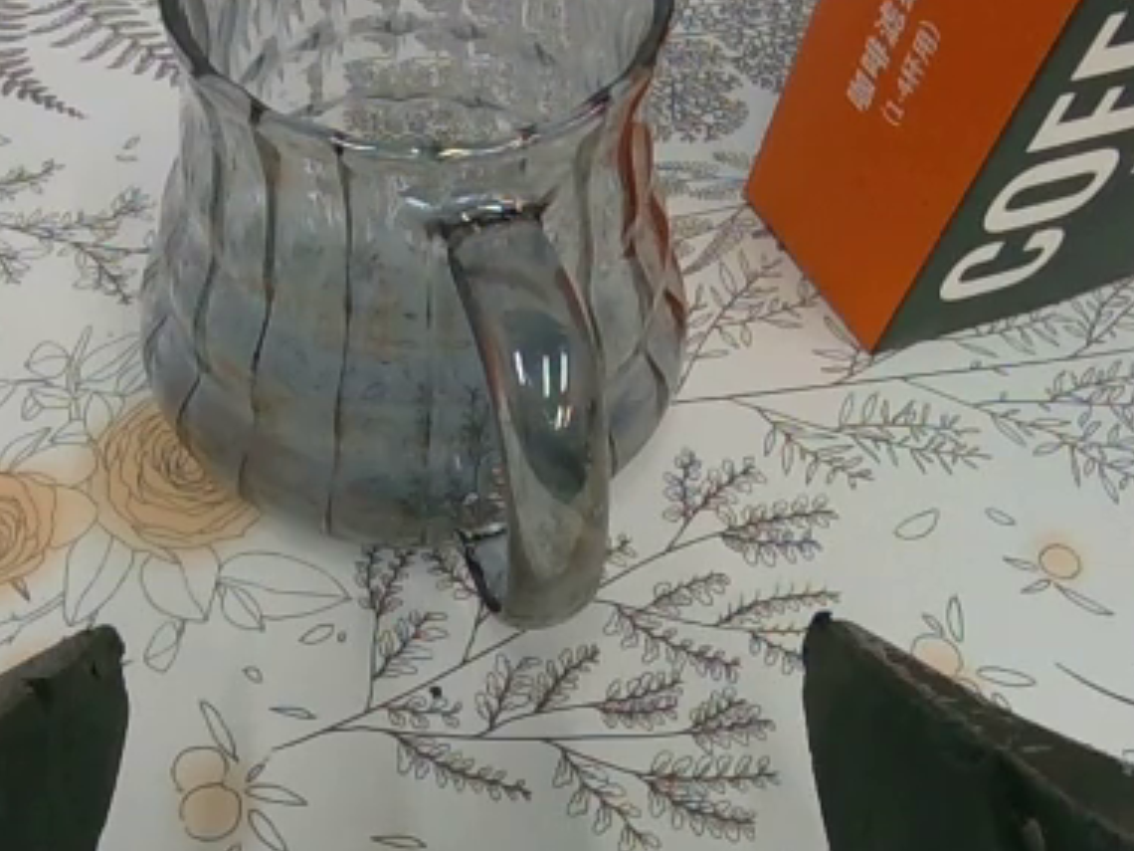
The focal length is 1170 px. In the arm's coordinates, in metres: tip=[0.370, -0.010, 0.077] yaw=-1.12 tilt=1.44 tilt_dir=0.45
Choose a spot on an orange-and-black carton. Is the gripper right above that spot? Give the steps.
Orange-and-black carton: pixel (1114, 10)
Going straight down, the gripper lands at: (460, 825)
Offset right in the picture ≈ 0.102 m
Offset up in the picture ≈ 0.100 m
Picture right, in the arm's axes = (cos(yaw), sin(yaw)) = (cos(-1.12), sin(-1.12)) = (0.436, -0.900)
Picture up, in the arm's axes = (-sin(yaw), cos(yaw)) = (0.900, 0.436)
Move = offset right × picture right + offset up × picture up = 0.102 × (0.436, -0.900) + 0.100 × (0.900, 0.436) = (0.134, -0.048) m
New position = tip + move = (0.370, -0.010) + (0.134, -0.048) = (0.504, -0.058) m
Distance to move = √(0.134² + (-0.048)²) = 0.142 m
Lined up (within 0.02 m)? 0.142 ≥ 0.02, so no
